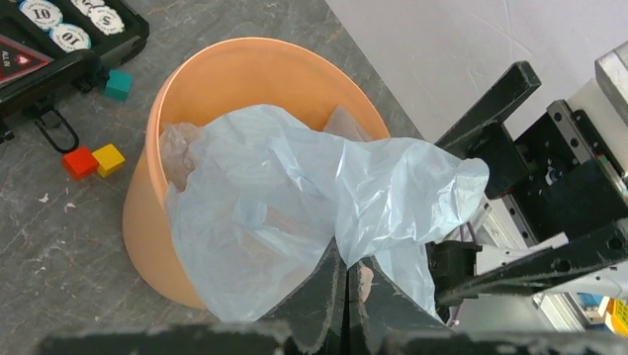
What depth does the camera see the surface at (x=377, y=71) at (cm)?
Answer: Maybe 89.4 centimeters.
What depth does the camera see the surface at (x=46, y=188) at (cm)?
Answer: Maybe 49.4 centimeters.
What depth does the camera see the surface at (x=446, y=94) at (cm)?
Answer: Maybe 82.7 centimeters.
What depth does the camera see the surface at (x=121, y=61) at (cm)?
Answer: Maybe 56.9 centimeters.
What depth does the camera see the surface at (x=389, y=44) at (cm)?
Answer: Maybe 85.7 centimeters.
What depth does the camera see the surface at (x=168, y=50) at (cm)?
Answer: Maybe 63.3 centimeters.
